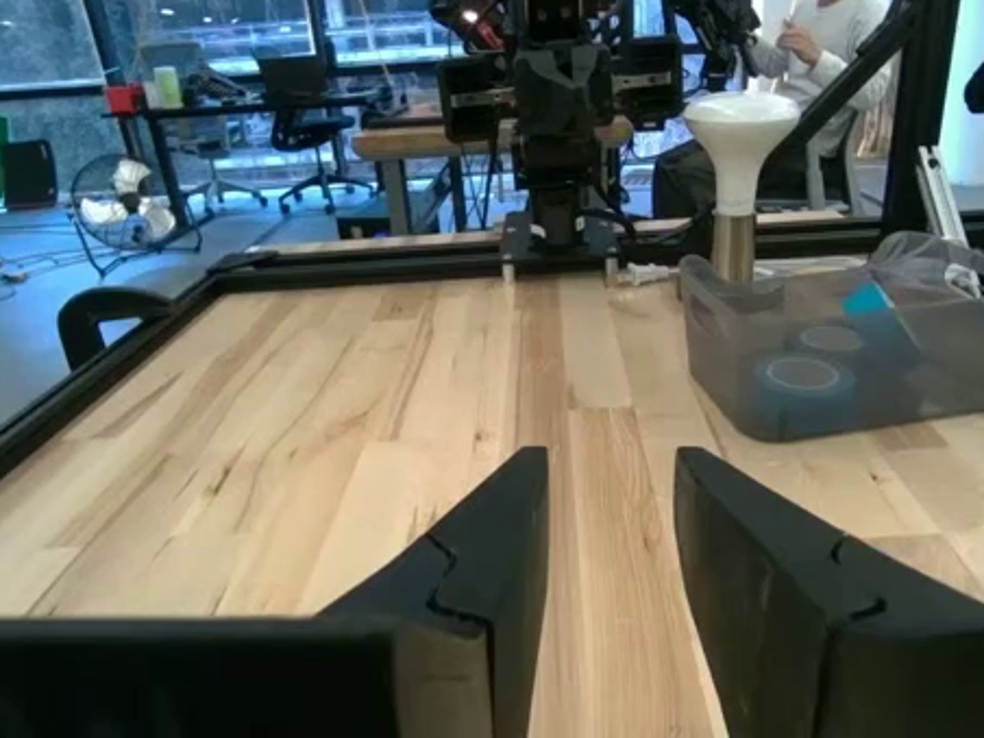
Input: 10 cm of clearance, enough for the matt bright blue tape roll at pixel 800,403? True or false?
Output: true
